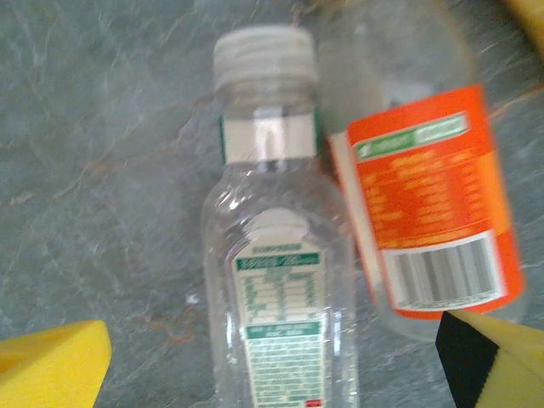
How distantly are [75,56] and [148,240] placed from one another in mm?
96

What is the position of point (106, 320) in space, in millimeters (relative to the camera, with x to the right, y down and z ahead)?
(-90, 64, 185)

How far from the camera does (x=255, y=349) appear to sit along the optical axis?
0.12 metres

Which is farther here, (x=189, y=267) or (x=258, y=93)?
(x=189, y=267)

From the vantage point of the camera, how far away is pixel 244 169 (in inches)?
4.94

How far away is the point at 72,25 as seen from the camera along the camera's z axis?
15.5 cm

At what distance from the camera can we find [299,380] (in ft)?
0.41

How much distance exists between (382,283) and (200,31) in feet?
0.45

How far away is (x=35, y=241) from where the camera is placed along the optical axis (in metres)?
0.17

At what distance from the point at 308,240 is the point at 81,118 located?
0.421 ft

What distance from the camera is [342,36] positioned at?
0.16m

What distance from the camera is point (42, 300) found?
0.598 feet

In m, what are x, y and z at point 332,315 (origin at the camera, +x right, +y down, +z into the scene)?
(0.024, 0.040, 0.121)

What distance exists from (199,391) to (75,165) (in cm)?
14.4

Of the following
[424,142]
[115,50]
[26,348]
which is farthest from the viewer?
[115,50]

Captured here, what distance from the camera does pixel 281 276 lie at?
0.387 feet

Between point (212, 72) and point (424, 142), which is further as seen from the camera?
point (212, 72)
